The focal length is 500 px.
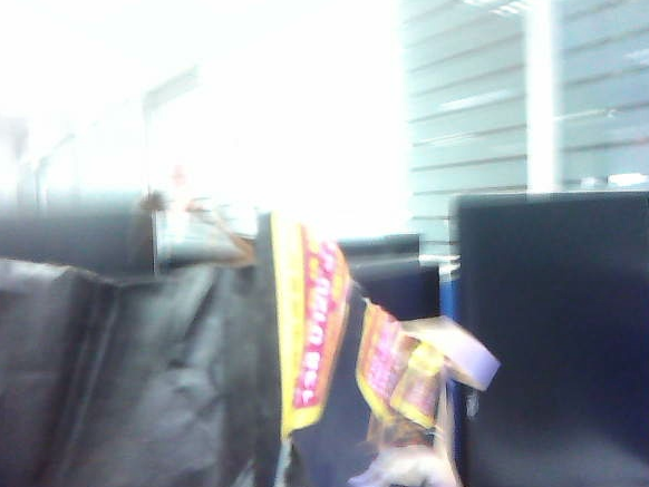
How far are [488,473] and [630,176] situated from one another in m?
0.548

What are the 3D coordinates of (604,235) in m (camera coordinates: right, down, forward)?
(0.391, -0.011, 0.707)

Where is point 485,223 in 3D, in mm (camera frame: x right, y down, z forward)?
(206, -26, 646)

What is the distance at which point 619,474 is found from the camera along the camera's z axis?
2.382ft

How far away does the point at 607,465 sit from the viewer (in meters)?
0.718

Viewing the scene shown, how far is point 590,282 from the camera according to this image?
69.9cm

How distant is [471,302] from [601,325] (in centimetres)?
21.4

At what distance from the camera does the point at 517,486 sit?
671 mm

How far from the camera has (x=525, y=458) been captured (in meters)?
0.672

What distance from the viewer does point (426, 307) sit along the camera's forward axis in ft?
2.103

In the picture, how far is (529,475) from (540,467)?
19 millimetres

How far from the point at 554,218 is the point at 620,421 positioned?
1.032 ft

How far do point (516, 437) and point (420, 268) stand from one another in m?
0.262

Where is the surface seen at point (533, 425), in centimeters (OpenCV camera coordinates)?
(27.8, 24.2, 67.4)

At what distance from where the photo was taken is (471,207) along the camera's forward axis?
64.2 cm

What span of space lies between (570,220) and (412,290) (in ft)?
0.815

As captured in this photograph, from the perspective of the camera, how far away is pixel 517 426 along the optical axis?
2.186 ft

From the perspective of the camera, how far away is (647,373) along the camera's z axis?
0.739 metres
